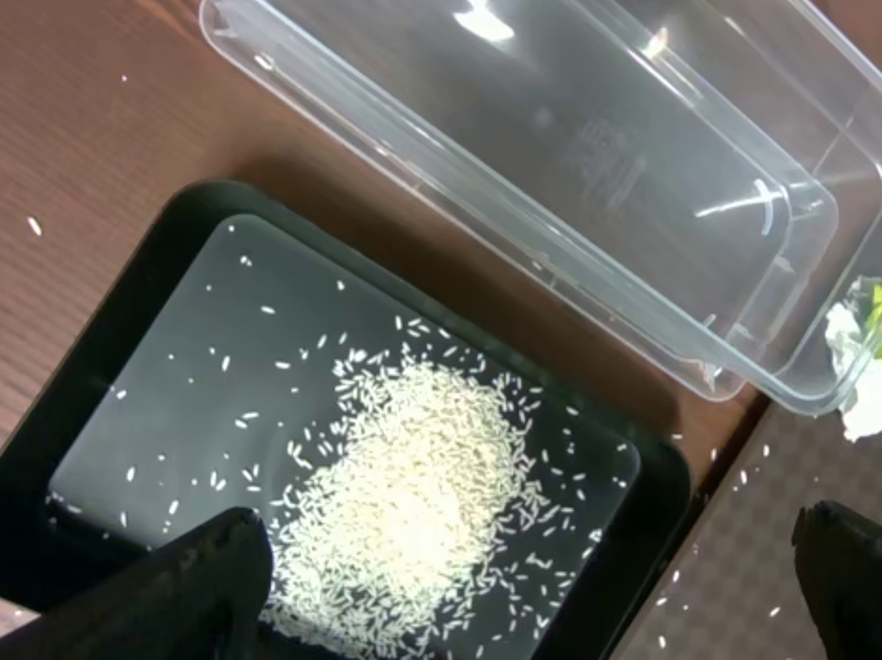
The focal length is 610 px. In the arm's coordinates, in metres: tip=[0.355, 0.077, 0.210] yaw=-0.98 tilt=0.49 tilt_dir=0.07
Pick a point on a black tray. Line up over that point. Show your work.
Black tray: at (40, 546)
Where the gripper would land: (411, 375)
Gap right in the image ≈ -0.160 m
Gap up in the image ≈ -0.072 m
Image right, in the arm's axes = (cos(yaw), sin(yaw)) = (cos(-0.98), sin(-0.98)) = (0.557, -0.830)
Image up, in the arm's axes = (-sin(yaw), cos(yaw)) = (0.830, 0.557)
Move = gap right * image right + gap up * image up = -0.160 * (0.557, -0.830) + (-0.072) * (0.830, 0.557) = (-0.149, 0.093) m
New position = tip + move = (0.355, 0.077) + (-0.149, 0.093) = (0.206, 0.170) m
Distance to move = sqrt((-0.149)^2 + 0.093^2) = 0.176 m
Already lined up (within 0.02 m)? 0.176 >= 0.02, so no
